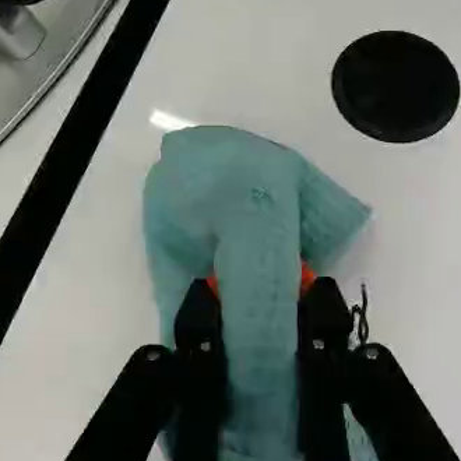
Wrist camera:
Does the round black disc seen at (x=396, y=83) fit in 16 centimeters of space side to side? Answer yes or no. yes
Find which of the green towel and the round black disc seen at (x=396, y=83) lies farther from the camera. round black disc
